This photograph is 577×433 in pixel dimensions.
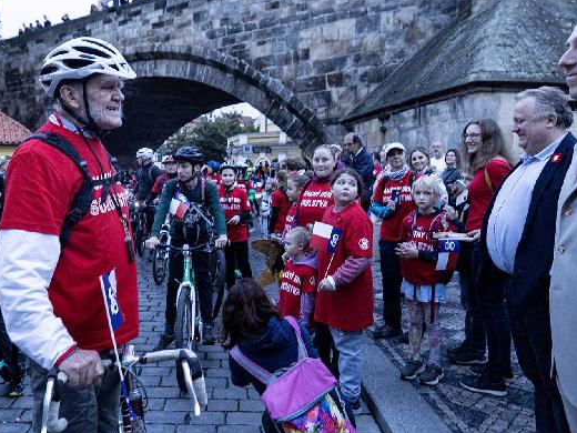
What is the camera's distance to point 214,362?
5.07 metres

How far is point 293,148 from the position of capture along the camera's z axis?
68.1m

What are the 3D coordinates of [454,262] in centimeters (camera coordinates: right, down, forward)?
(131, 37, 476)

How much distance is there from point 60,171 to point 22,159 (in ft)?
0.41

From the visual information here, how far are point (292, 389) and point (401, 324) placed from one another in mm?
3368

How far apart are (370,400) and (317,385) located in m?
1.41

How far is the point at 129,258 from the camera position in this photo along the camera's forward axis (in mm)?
2125

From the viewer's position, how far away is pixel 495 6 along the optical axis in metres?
10.6

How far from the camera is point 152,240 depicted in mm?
5209

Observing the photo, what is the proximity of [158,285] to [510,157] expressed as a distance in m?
5.45

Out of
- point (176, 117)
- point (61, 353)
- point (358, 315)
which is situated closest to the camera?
point (61, 353)

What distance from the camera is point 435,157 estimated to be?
28.4ft

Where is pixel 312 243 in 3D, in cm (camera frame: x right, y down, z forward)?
(15, 19, 394)

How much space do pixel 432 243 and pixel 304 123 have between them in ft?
33.7

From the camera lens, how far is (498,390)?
13.9 feet

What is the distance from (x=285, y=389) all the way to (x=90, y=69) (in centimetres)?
183

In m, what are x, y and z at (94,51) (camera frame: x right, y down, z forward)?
(-0.71, -0.60, 1.95)

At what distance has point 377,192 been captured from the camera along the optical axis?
6.05m

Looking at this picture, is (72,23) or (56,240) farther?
(72,23)

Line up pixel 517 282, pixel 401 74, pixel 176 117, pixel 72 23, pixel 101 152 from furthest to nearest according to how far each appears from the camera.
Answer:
pixel 176 117, pixel 72 23, pixel 401 74, pixel 517 282, pixel 101 152

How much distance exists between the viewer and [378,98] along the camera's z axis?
38.3ft
